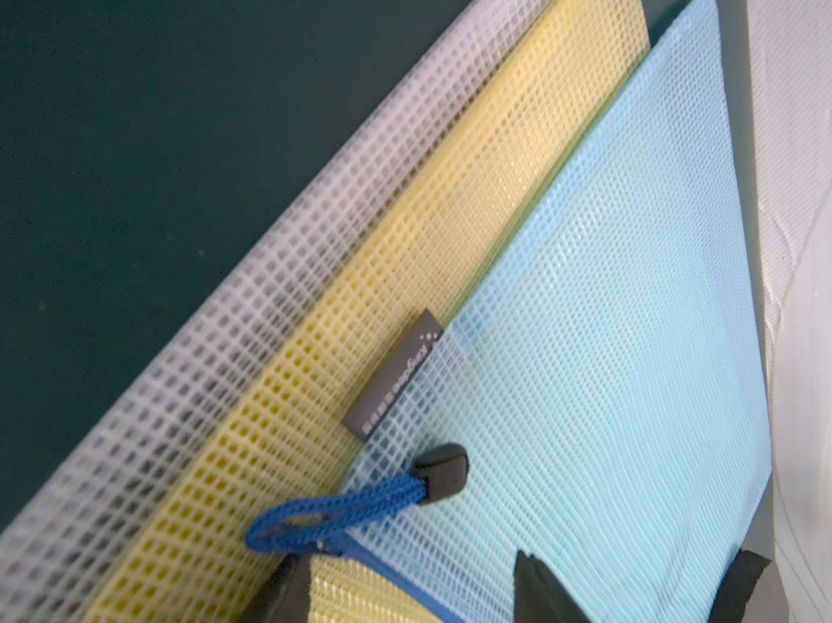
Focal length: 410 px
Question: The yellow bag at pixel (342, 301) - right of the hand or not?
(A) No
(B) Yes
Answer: A

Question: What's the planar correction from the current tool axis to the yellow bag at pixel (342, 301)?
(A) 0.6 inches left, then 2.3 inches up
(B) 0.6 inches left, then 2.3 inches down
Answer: A

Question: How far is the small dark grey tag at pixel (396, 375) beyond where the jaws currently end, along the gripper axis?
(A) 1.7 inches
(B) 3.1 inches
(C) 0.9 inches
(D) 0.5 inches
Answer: C

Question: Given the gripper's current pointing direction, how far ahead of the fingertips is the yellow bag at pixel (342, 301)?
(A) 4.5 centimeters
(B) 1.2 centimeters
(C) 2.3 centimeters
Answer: C

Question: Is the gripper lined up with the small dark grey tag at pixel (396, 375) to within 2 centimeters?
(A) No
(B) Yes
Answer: A

